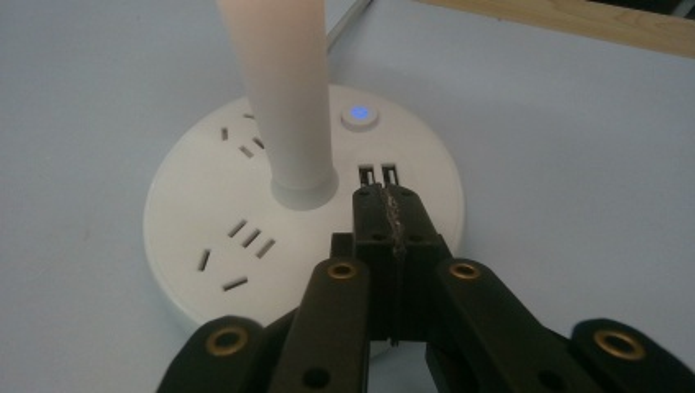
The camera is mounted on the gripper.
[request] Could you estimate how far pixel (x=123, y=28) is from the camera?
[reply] 24.3 centimetres
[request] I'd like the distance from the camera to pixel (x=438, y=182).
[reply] 13.2 centimetres
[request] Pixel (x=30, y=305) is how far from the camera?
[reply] 13.4 centimetres
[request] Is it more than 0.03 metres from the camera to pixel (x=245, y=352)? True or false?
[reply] true
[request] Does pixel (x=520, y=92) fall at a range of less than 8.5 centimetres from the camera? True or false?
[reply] false
